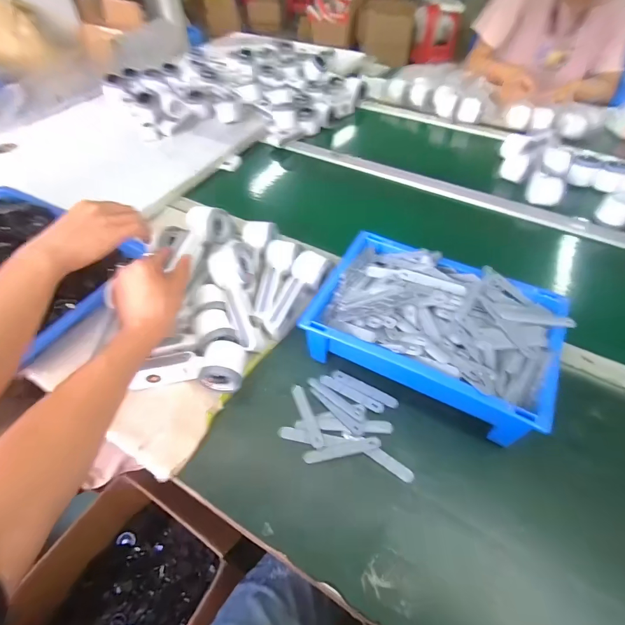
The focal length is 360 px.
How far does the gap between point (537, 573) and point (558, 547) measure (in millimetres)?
43

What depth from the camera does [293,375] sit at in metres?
0.52

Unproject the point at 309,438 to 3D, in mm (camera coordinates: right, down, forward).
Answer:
(-4, 159, 453)

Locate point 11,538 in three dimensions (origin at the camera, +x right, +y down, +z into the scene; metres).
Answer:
(-0.229, 0.171, 0.273)

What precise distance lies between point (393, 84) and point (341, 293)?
89.7 centimetres

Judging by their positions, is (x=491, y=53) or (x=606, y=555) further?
(x=491, y=53)

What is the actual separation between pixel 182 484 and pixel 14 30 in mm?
2564

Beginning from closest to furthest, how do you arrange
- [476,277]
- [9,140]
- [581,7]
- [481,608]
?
[481,608] → [476,277] → [9,140] → [581,7]

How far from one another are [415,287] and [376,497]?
270 mm

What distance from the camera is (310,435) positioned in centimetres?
45.7

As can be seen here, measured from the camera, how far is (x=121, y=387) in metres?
0.39

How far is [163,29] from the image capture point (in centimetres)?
121.4

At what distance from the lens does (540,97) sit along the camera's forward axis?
40.79 inches

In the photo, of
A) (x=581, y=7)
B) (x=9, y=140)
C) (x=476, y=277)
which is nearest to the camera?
(x=476, y=277)

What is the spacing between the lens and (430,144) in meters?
1.12

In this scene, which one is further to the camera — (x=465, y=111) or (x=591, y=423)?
(x=465, y=111)

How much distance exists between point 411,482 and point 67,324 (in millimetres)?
548

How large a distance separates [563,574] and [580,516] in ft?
0.23

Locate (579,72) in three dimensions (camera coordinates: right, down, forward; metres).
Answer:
(0.856, -0.769, 1.154)

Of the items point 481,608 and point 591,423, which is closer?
point 481,608

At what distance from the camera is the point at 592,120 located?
1008 mm

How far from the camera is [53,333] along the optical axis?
0.54 m

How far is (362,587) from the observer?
0.37 meters
